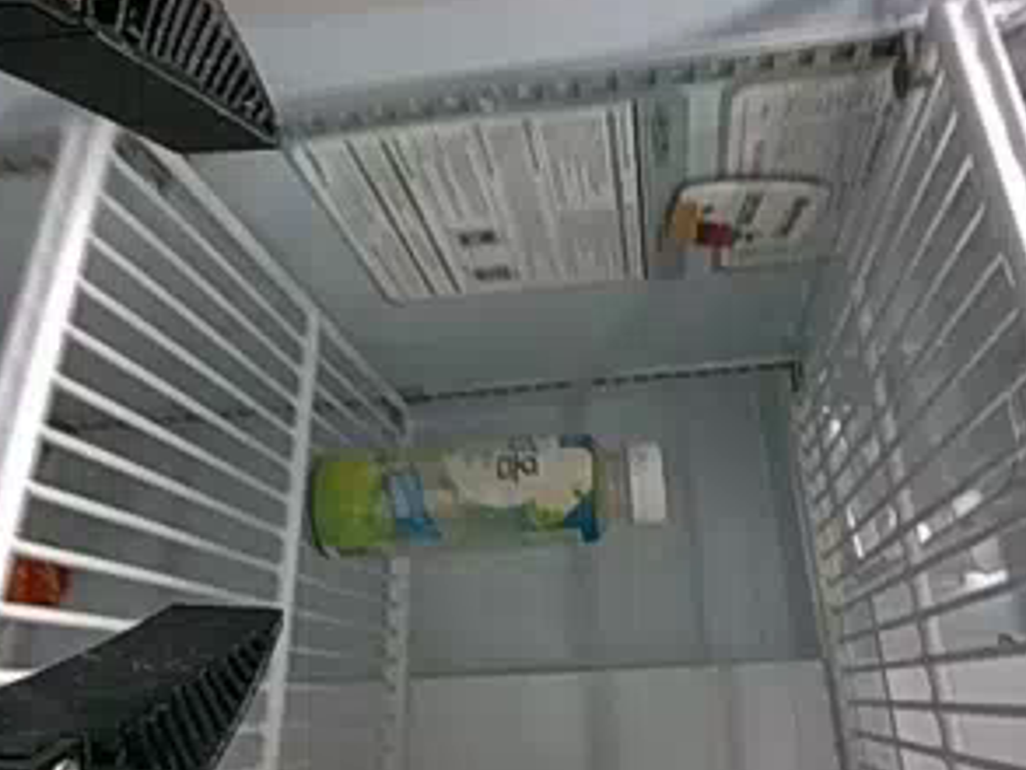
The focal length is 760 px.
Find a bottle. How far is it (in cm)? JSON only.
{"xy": [530, 491], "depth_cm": 36.5}
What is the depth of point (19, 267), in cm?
37.6
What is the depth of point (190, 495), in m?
0.293
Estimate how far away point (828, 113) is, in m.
0.299
